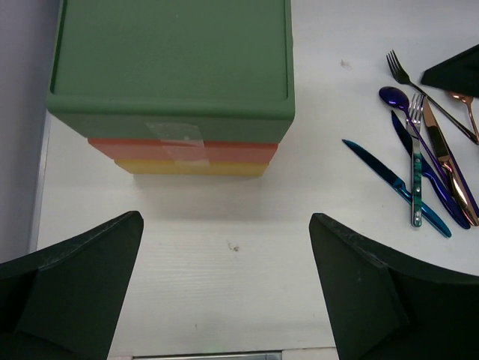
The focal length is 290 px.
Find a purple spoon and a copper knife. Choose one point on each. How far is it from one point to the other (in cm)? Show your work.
Purple spoon: pixel (392, 96), depth ≈ 47.1 cm
Copper knife: pixel (441, 150), depth ≈ 45.4 cm
Difference in the image plane ≈ 11.3 cm
Depth difference = 47.1 - 45.4 = 1.7 cm
Total distance = sqrt(difference in the image plane^2 + depth difference^2) = sqrt(11.3^2 + 1.7^2) = 11.4 cm
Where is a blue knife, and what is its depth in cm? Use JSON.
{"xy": [385, 173], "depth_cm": 44.9}
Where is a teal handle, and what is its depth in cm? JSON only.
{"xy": [415, 176], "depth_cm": 44.1}
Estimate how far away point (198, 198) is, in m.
0.44
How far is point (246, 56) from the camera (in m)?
0.24
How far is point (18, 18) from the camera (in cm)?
44.2
